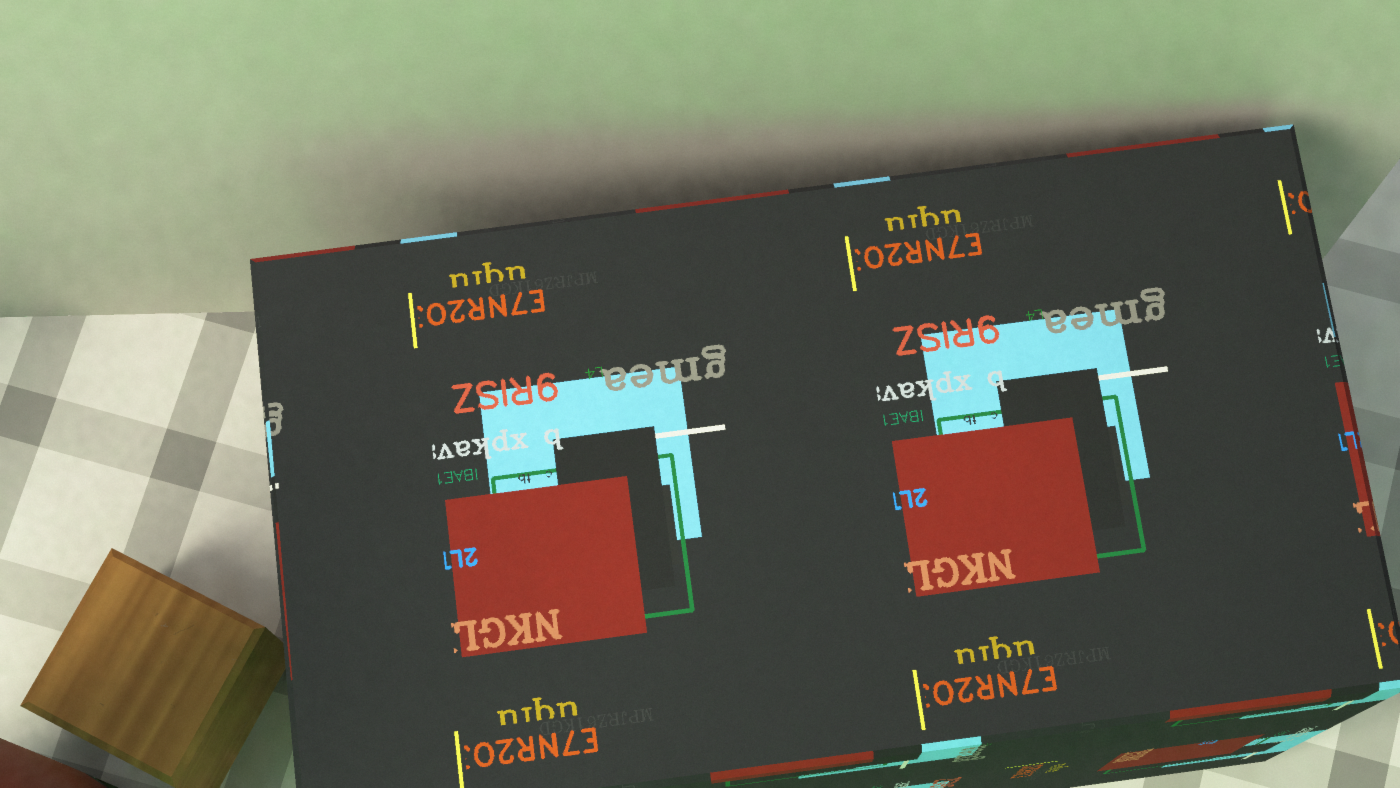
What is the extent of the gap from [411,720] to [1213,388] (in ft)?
0.330

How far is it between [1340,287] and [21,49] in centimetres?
20.0

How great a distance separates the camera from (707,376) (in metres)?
0.280

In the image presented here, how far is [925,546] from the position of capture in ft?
0.901

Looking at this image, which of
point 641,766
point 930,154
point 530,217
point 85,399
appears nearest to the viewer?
point 641,766

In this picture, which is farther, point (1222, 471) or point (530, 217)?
point (530, 217)

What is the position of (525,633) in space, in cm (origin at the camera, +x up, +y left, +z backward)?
(-2.7, 2.0, -27.2)

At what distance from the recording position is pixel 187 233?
0.330m

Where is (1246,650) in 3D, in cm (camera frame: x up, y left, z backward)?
(-2.9, -6.2, -27.1)

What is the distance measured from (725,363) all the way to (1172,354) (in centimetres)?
5.3

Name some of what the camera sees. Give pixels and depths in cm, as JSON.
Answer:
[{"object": "cube", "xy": [158, 675], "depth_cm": 32.6}]

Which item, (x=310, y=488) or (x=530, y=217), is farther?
(x=530, y=217)

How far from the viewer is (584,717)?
0.886ft

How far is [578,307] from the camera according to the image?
28.3 cm

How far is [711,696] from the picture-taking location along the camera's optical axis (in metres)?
0.270

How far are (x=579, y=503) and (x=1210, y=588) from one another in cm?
7.3

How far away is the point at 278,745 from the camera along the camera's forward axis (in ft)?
1.142

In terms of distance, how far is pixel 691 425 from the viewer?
279 mm
